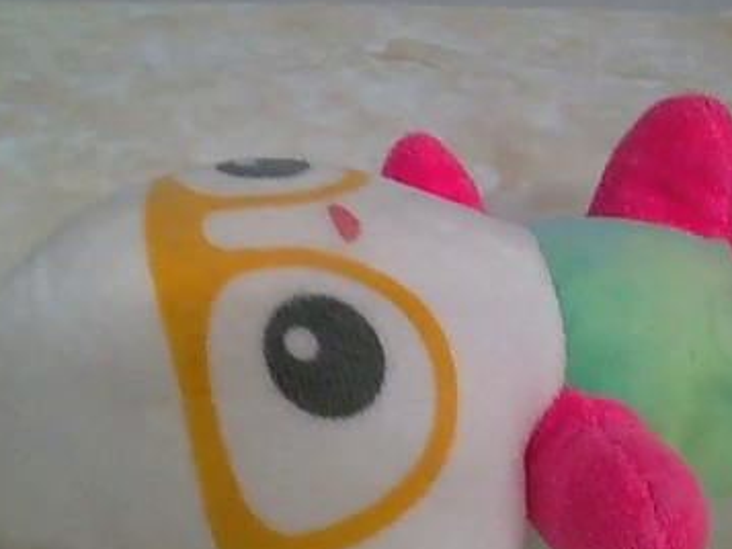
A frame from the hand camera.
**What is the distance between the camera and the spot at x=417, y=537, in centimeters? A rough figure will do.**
12 centimeters

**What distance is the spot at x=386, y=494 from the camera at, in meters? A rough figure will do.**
0.12 meters

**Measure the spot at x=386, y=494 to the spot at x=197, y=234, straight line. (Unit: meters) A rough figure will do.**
0.06 meters

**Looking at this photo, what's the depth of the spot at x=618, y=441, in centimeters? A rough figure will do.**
14 centimeters

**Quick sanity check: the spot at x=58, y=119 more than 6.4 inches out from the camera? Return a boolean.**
true

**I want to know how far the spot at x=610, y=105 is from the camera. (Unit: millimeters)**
368 millimeters

